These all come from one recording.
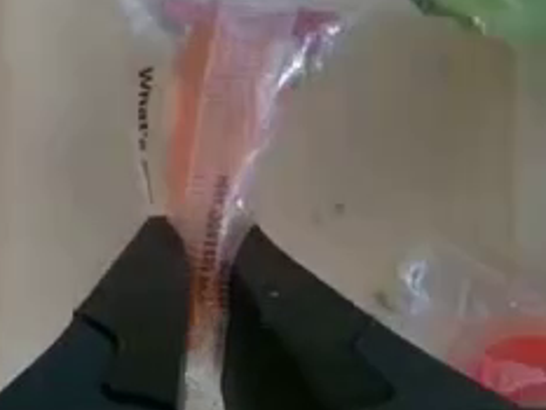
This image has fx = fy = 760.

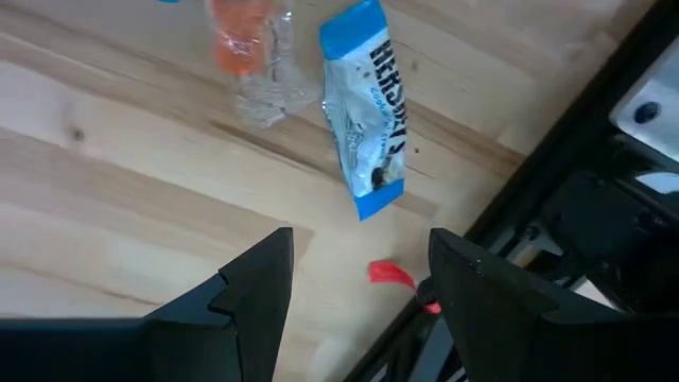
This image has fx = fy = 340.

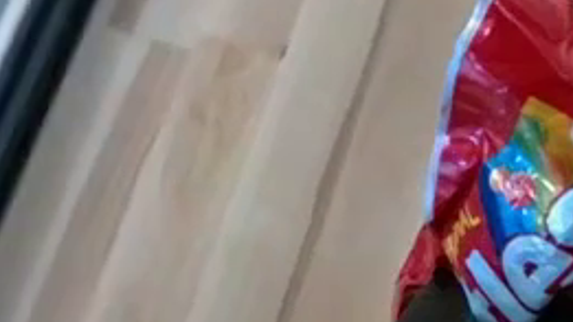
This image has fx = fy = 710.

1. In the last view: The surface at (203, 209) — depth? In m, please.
0.337
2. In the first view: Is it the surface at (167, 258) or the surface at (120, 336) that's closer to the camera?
surface at (120, 336)
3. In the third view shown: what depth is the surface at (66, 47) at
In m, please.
0.364
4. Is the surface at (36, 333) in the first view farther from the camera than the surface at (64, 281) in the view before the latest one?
No
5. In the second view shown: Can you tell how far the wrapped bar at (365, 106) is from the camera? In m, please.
0.141
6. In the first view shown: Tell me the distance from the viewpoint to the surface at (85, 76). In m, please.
0.135
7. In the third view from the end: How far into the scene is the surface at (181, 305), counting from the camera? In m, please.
0.079
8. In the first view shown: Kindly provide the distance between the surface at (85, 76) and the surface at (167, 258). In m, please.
0.057
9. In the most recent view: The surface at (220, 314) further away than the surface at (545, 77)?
Yes
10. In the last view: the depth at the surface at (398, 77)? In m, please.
0.334
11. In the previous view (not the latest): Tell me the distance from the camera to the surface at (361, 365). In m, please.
0.260
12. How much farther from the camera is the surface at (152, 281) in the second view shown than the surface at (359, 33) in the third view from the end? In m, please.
0.079
